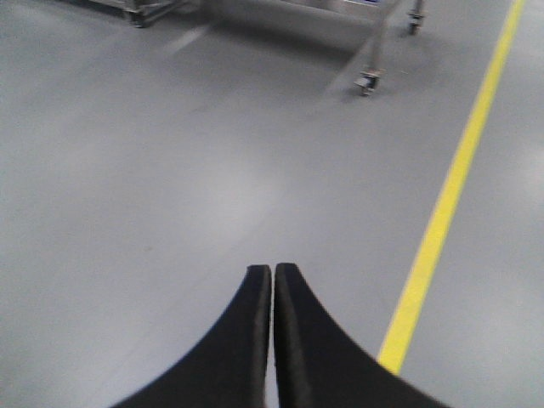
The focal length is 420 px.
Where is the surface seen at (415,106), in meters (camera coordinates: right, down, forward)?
(0.656, -0.381, 1.921)

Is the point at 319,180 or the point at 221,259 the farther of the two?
the point at 319,180

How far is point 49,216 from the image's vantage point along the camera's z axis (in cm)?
145.1

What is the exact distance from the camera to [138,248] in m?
1.35

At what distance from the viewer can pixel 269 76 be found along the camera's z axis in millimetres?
2113

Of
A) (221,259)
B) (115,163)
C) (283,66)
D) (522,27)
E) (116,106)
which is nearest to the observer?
(221,259)

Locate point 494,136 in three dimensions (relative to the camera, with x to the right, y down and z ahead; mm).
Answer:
(929, -225, 1764)

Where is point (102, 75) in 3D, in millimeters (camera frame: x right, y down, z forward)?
(-844, -577, 2118)

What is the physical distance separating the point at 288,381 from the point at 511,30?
295.6 cm

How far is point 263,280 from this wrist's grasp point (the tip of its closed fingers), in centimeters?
1.8

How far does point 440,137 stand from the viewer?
5.769ft

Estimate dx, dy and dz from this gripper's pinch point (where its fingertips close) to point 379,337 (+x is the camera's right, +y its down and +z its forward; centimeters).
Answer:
(29.3, 36.8, 102.2)

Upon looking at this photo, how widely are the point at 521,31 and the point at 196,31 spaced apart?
1.90 metres

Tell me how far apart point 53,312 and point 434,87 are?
1.83 meters

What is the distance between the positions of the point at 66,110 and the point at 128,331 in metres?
1.18

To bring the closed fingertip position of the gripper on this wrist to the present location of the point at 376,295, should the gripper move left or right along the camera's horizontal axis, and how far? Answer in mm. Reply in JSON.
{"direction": "right", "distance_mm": 306}

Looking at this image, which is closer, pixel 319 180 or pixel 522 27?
pixel 319 180

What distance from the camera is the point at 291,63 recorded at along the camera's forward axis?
7.255ft

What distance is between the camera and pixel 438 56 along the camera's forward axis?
88.99 inches

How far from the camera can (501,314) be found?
1190 millimetres

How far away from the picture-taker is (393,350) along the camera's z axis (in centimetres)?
111.6

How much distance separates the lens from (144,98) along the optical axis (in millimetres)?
1974

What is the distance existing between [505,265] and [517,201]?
0.31m

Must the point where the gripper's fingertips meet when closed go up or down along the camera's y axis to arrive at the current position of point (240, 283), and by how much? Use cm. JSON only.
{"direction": "down", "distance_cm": 25.0}

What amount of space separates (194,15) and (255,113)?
1.14 meters

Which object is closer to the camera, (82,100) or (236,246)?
(236,246)

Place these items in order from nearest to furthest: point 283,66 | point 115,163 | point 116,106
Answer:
point 115,163, point 116,106, point 283,66
